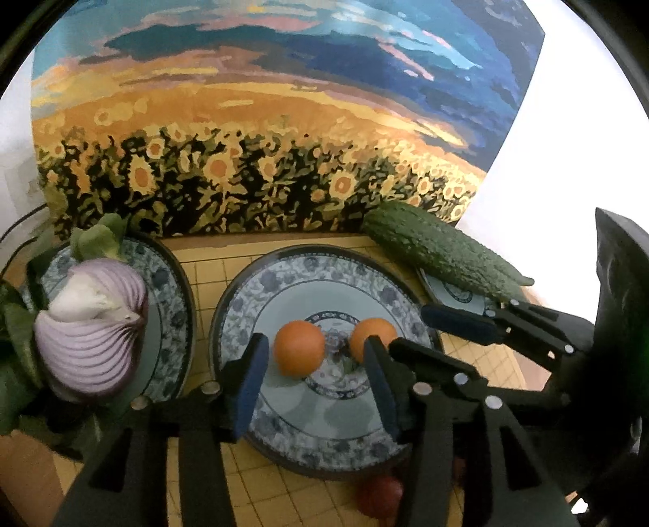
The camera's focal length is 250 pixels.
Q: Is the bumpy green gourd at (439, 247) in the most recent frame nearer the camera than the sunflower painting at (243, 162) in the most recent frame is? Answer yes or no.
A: no
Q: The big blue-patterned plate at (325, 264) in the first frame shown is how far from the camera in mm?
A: 210 millimetres
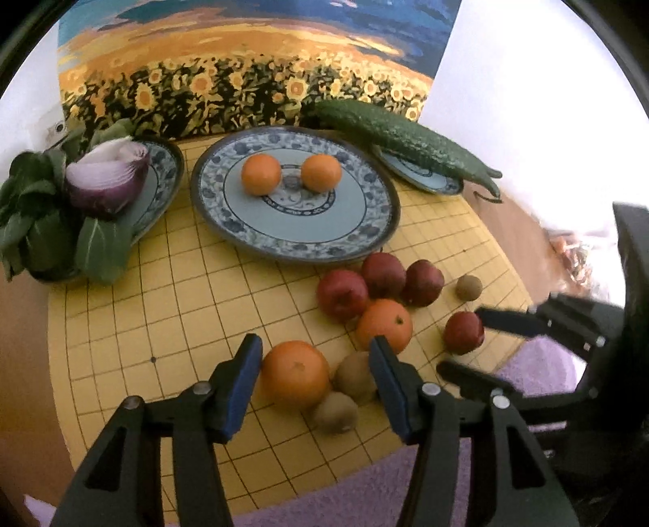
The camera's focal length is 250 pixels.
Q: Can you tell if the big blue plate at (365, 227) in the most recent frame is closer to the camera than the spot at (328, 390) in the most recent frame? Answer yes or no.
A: no
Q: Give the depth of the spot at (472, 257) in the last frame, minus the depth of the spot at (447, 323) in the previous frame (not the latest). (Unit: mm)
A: 82 millimetres
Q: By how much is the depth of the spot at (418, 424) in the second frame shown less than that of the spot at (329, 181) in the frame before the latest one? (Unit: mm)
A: 149 millimetres
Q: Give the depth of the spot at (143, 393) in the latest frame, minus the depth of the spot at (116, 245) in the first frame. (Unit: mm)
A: -24 millimetres
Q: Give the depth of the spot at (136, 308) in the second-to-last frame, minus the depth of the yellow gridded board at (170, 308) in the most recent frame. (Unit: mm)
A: -24 millimetres
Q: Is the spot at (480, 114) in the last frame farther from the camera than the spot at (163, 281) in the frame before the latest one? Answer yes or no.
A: yes
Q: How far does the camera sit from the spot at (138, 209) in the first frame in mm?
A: 160 millimetres
